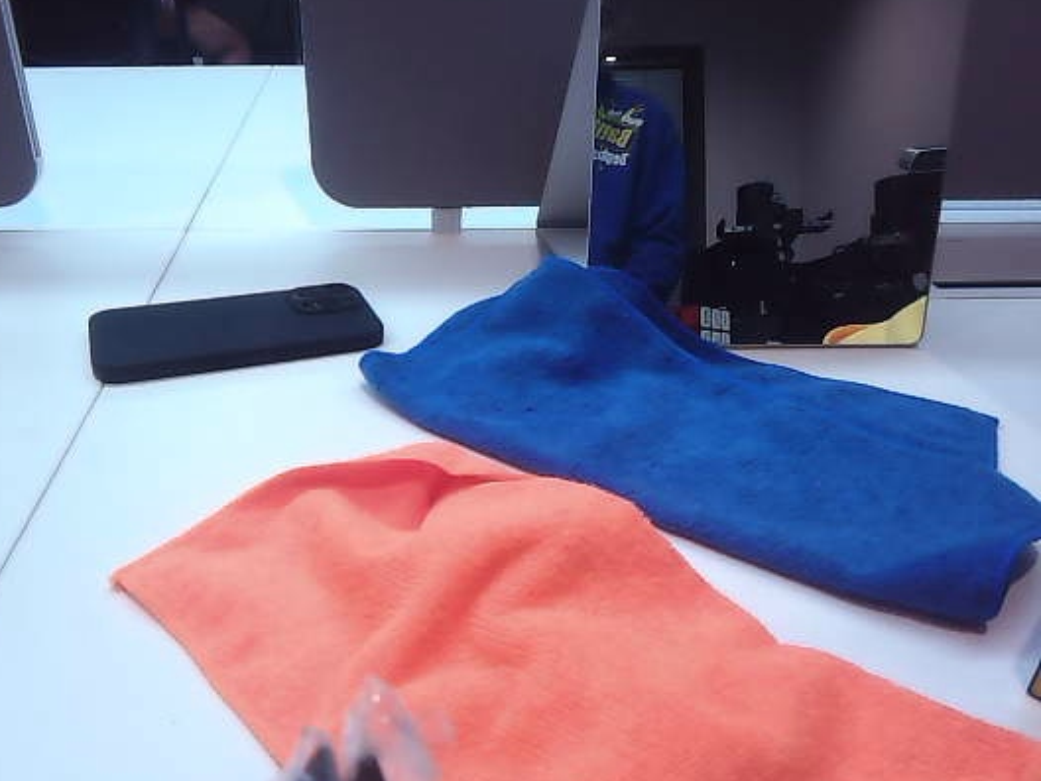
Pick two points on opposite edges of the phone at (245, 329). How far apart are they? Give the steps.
Real size ≈ 16.0 cm
Opposite edges: (91, 349), (374, 313)
Size in the image = sqrt((374 - 91)^2 + (349 - 313)^2) = 285 px
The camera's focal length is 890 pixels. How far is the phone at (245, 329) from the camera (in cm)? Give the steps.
Depth = focal length * real size / size in the image = 890 * 16.0 / 285 = 50.0 cm
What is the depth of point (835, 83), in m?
0.481
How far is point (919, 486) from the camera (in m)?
0.382
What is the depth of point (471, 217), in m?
0.723
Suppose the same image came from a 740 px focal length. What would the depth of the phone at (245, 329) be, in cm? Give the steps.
Depth = focal length * real size / size in the image = 740 * 16.0 / 285 = 41.5 cm
